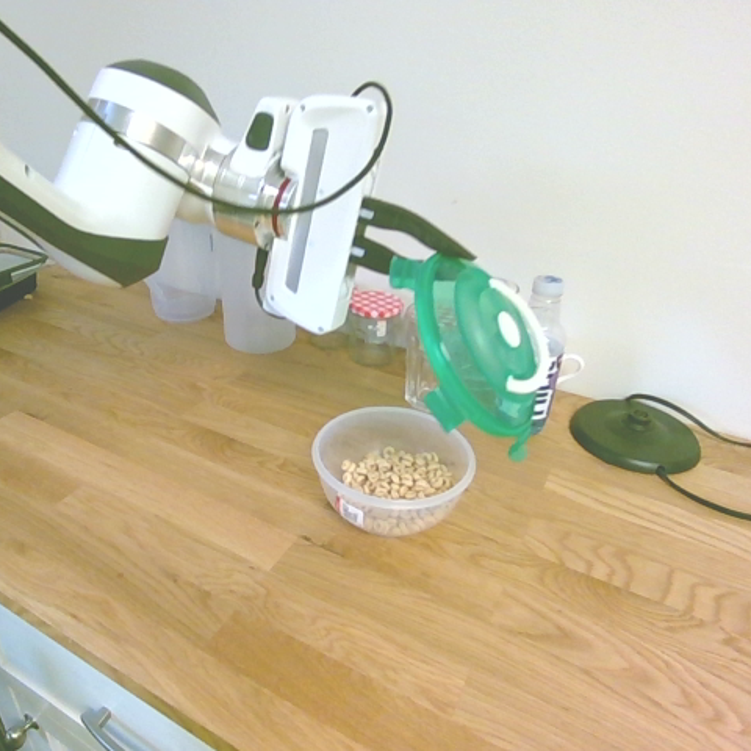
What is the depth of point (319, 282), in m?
0.543
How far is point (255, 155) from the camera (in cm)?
51.2
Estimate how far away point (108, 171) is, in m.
0.465
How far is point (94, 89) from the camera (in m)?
0.473
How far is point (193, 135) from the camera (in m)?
0.495
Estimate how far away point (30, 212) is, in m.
0.410
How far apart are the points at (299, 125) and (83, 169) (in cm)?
17.3
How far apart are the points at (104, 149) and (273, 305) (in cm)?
19.6
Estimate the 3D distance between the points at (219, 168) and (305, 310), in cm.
14.4
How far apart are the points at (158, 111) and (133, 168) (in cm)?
4.6
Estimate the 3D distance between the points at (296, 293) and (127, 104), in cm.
20.5
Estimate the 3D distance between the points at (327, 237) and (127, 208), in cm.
16.4
